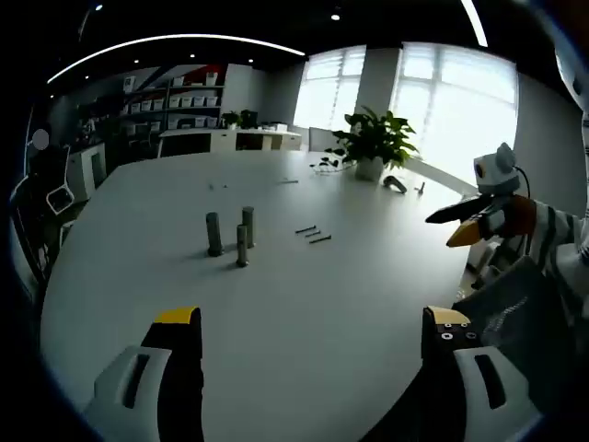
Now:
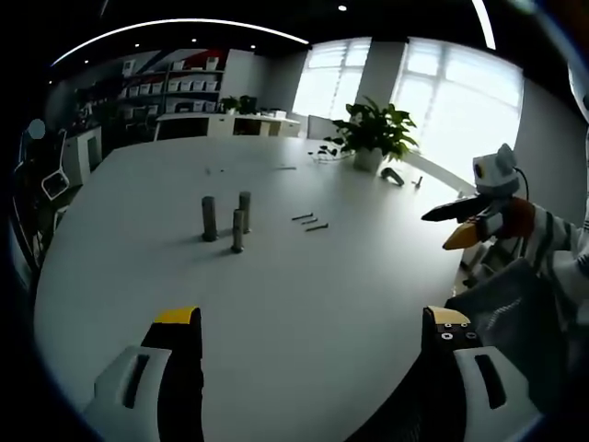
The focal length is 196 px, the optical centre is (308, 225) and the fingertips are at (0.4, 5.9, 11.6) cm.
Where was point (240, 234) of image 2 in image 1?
[244, 248]
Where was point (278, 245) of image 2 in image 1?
[282, 258]
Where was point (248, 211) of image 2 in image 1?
[251, 226]
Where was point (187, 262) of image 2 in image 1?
[192, 277]
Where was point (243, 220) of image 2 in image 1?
[247, 234]
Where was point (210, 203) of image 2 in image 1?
[214, 219]
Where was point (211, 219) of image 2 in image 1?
[215, 234]
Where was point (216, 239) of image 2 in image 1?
[222, 254]
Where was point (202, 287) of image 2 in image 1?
[206, 300]
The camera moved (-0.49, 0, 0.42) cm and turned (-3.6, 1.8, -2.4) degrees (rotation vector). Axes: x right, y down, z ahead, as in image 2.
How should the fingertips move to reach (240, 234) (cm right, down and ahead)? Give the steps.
In image 1: (244, 248)
Lens distortion: small
Without the rotation = (244, 248) rotated by (3.6, -1.8, 2.4) degrees = (237, 233)
Parallax in x = 237 − 240 = -3 px, too small to triangulate
Depth ≈ 24.8 cm
Right of the camera ≈ -9.0 cm
Down from the camera ≈ 1.1 cm
From the fingertips = (right, down, depth) − fingertips = (-9.0, 1.1, 24.8) − (0.4, 5.9, 11.6) = (-9.4, -4.8, 13.2) cm
Between the fingers? no
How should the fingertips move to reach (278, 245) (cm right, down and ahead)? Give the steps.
In image 1: (282, 258)
Lens distortion: small
Without the rotation = (282, 258) rotated by (3.6, -1.8, 2.4) degrees = (275, 244)
Parallax in x = 275 − 278 = -3 px, too small to triangulate
Depth ≈ 29.7 cm
Right of the camera = (x − centre x) × depth ÷ focal length = (278 − 308) × 29.7 ÷ 196 = -4.5 cm
Down from the camera = (y − centre y) × depth ÷ focal length = (245 − 225) × 29.7 ÷ 196 = 3.0 cm
From the fingertips = (right, down, depth) − fingertips = (-4.5, 3.0, 29.7) − (0.4, 5.9, 11.6) = (-4.9, -2.9, 18.1) cm
Between the fingers? no
